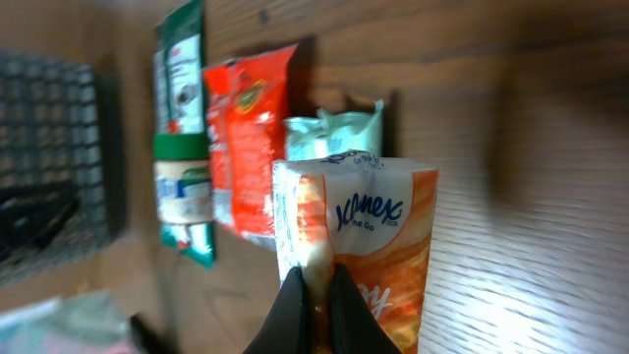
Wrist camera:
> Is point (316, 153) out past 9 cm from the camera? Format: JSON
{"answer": true}
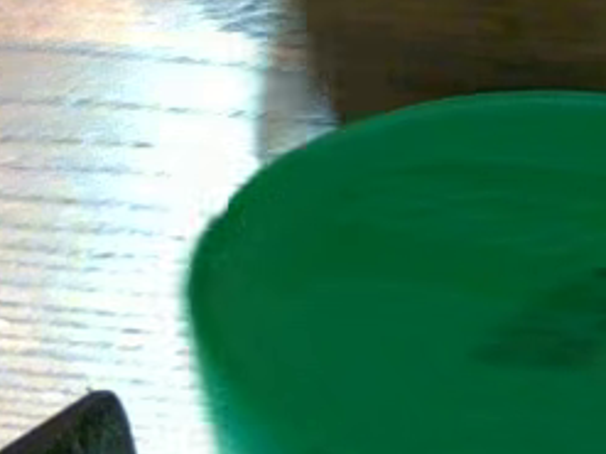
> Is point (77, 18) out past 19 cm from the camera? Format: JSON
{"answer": false}
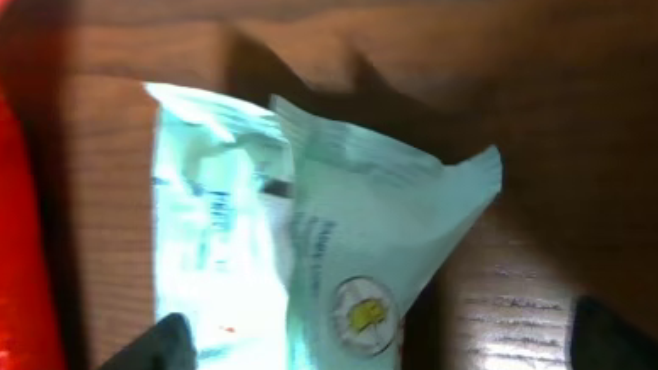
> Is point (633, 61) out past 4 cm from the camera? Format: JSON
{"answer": true}
